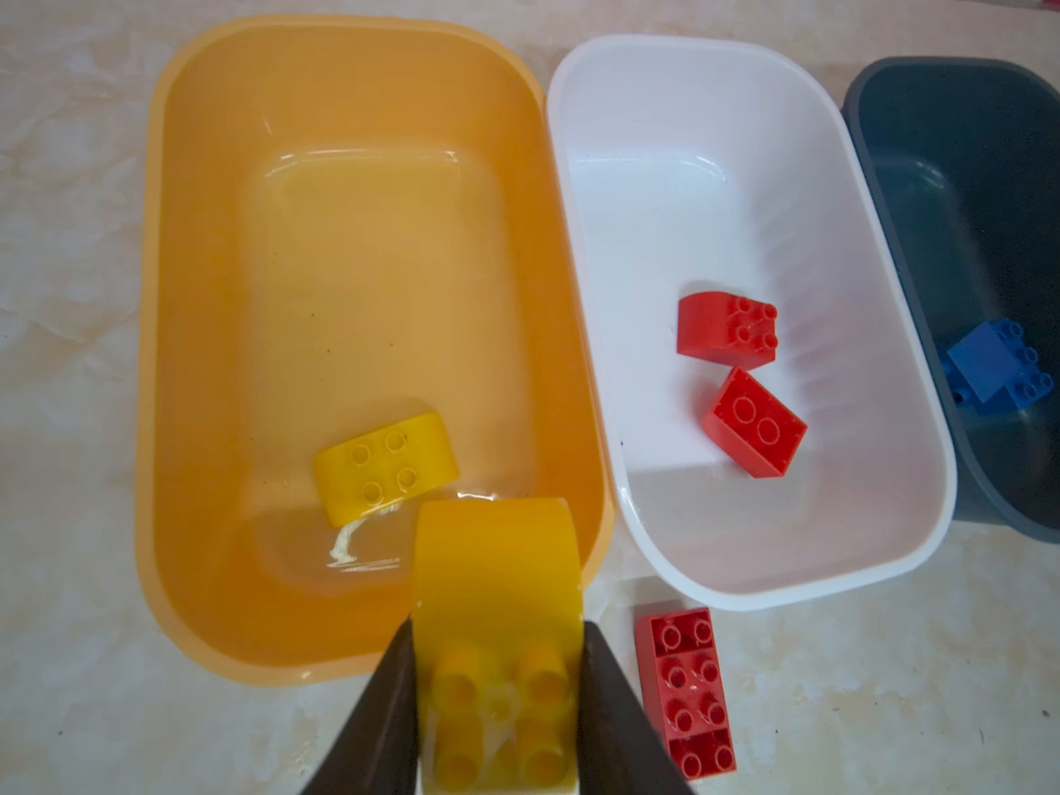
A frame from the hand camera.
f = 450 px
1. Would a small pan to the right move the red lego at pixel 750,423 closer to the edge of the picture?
No.
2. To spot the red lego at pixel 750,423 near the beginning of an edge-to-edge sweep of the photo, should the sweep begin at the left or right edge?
Right.
